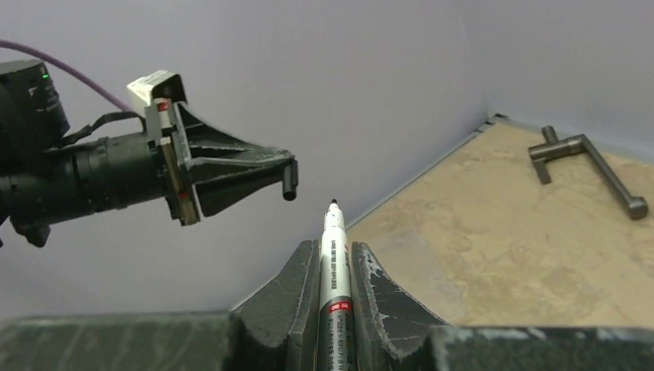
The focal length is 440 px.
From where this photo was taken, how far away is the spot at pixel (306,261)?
120 millimeters
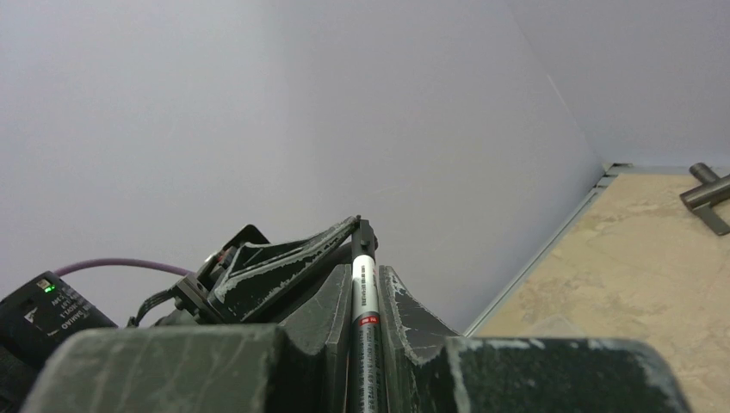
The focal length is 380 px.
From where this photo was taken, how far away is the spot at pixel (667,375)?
31 millimeters
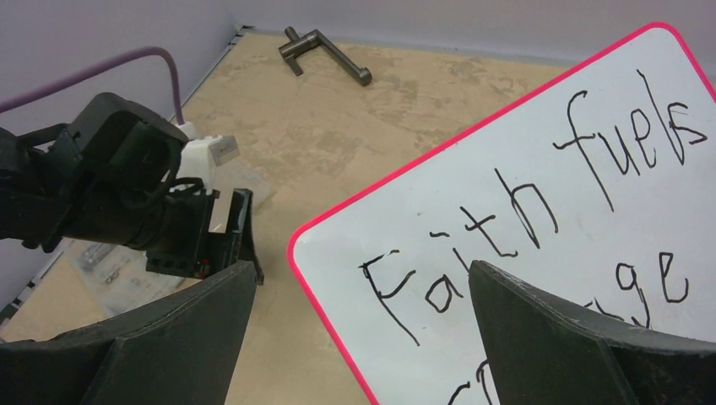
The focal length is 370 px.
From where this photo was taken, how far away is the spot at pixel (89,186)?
279 millimeters
